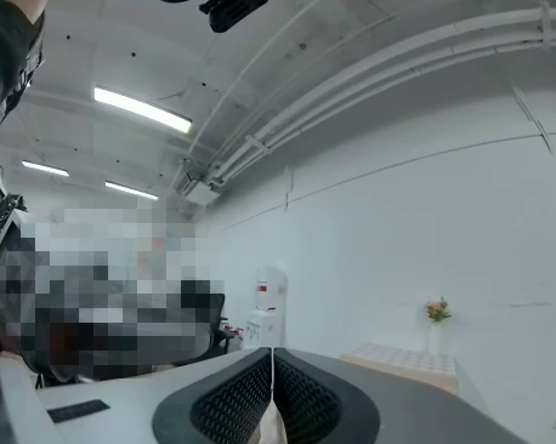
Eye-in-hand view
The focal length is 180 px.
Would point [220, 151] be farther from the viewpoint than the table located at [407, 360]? Yes
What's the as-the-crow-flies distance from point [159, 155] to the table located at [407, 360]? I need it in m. Roughly 4.55 m
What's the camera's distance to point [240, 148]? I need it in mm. Roughly 2263 mm
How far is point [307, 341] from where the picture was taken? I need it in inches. Roughly 57 in
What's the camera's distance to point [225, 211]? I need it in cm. Roughly 366 cm
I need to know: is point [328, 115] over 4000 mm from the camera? No
